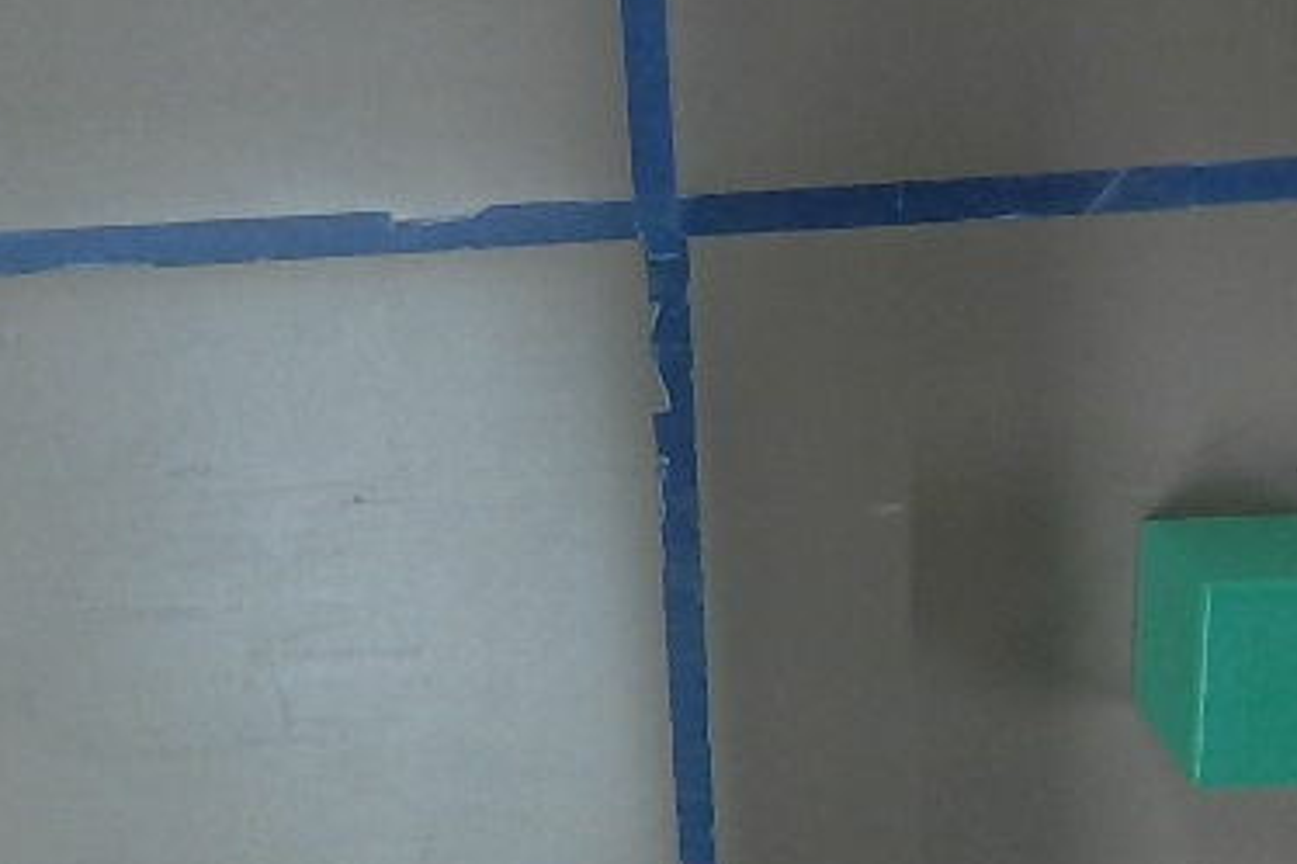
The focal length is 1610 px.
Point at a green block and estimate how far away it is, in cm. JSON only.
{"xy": [1281, 622], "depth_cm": 34.9}
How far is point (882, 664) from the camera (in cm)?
40.7
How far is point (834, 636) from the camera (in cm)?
40.5
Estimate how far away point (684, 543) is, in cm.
39.8
